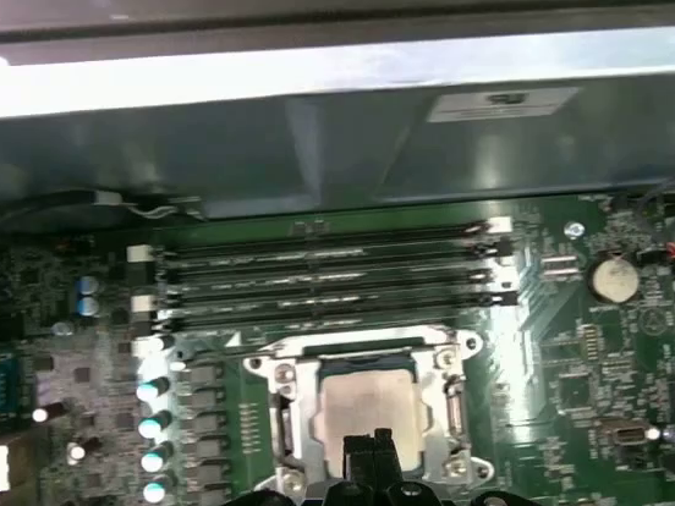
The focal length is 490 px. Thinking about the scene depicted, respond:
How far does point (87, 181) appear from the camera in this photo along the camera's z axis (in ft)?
0.499

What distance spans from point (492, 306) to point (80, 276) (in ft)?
0.591

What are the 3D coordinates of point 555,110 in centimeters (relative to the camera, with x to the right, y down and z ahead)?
(5.1, -3.3, 11.3)

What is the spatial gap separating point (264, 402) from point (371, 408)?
46 mm

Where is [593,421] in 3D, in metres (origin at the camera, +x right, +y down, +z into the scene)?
(0.114, 0.075, 0.211)

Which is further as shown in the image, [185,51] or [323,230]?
[323,230]

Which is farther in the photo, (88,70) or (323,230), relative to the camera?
(323,230)

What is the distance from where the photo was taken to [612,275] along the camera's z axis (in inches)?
8.27

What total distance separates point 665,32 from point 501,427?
0.179m

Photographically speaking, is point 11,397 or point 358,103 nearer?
point 358,103

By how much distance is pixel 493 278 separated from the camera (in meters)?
0.203

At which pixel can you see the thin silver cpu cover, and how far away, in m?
[448,401], 0.204 m

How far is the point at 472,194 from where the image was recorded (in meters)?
0.210

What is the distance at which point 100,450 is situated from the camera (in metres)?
0.204

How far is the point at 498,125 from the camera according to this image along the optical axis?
121mm

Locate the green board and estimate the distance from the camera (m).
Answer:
(564,373), 0.212 m

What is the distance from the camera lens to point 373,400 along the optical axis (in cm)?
20.1

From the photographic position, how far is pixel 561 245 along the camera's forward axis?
217 millimetres
